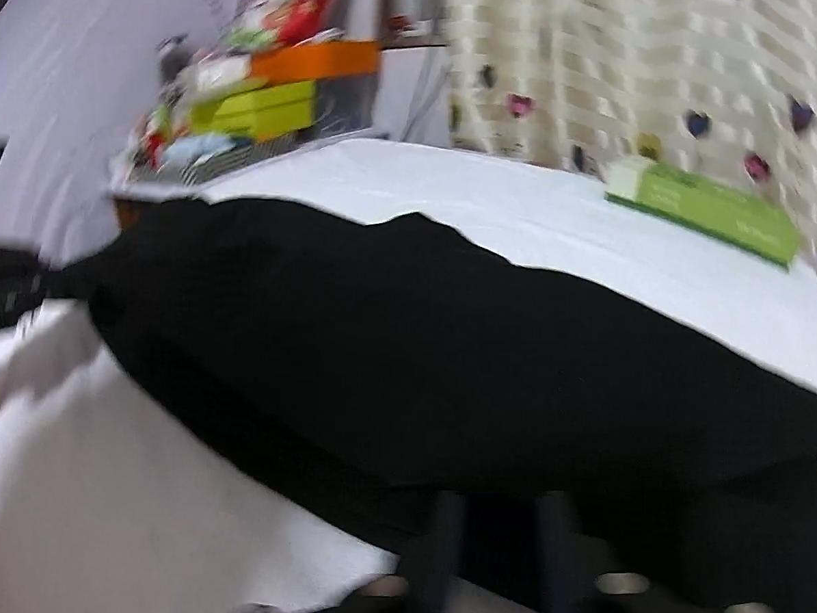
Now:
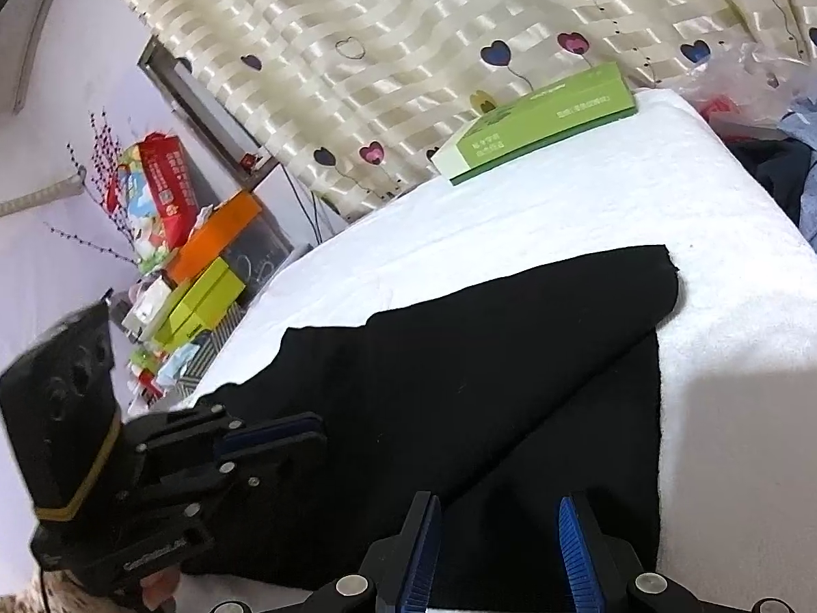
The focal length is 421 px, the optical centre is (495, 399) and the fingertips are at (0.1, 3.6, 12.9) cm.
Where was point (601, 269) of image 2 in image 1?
[783, 394]
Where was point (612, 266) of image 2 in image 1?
[793, 399]
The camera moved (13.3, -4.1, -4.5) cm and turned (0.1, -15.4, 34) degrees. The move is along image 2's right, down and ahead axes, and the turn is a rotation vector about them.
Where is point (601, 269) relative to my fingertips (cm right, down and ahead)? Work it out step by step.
Same point in image 1: (783, 394)
Lens distortion: too large to triangulate
Depth by eye ≈ 19.2 cm
Right of the camera ≈ 5.1 cm
Down from the camera ≈ -6.3 cm
From the fingertips = (right, down, depth) − fingertips = (5.1, -6.3, 19.2) − (0.1, 3.6, 12.9) = (5.0, -9.9, 6.3) cm
Between the fingers? no
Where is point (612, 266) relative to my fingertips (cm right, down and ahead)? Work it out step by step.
Same point in image 1: (793, 399)
Lens distortion: too large to triangulate
Depth by eye ≈ 18.9 cm
Right of the camera ≈ 5.6 cm
Down from the camera ≈ -6.4 cm
From the fingertips = (right, down, depth) − fingertips = (5.6, -6.4, 18.9) − (0.1, 3.6, 12.9) = (5.5, -10.0, 6.0) cm
Between the fingers? no
